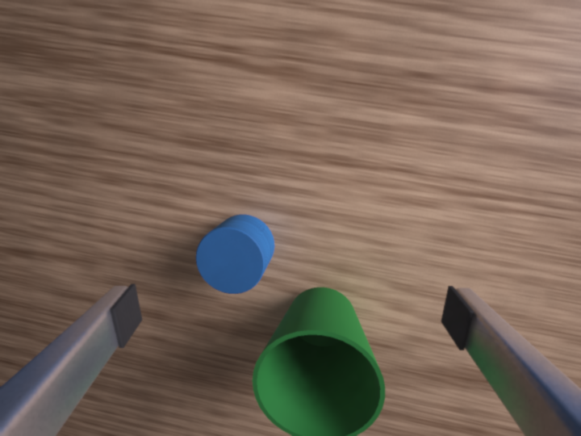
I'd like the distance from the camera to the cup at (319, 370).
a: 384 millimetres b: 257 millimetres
b
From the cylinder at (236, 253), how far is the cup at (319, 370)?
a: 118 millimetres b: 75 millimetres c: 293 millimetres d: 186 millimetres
a
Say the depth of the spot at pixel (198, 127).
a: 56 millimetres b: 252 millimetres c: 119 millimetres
b
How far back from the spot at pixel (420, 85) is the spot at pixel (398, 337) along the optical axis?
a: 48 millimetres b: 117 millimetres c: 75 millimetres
a
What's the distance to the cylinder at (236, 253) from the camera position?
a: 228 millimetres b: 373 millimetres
a
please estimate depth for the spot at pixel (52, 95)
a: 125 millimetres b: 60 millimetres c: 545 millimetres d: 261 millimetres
d
